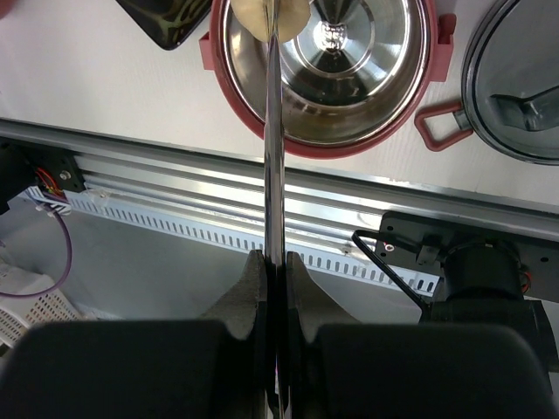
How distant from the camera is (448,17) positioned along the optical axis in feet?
0.677

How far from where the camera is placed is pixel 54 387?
0.100ft

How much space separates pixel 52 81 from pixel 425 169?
414 mm

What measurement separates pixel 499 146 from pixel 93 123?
42.4 centimetres

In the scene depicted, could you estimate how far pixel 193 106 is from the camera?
0.345m

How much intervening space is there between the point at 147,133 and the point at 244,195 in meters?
0.131

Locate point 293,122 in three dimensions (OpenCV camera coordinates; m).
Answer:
(0.009, -0.073, 0.276)

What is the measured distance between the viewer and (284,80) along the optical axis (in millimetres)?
285

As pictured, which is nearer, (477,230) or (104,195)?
(477,230)

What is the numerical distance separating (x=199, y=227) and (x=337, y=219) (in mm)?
193

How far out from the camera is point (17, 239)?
692mm

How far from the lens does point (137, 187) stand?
0.454 m

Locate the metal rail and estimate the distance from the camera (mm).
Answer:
(175, 209), 456 mm

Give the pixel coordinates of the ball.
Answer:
(251,12)

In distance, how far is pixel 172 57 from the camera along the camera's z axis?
1.038 feet

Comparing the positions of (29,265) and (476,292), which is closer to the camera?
(476,292)

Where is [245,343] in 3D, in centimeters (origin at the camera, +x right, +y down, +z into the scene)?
(-0.7, 2.3, 6.1)

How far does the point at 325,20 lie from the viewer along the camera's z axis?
10.01 inches

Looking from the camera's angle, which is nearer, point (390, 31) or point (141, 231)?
point (390, 31)
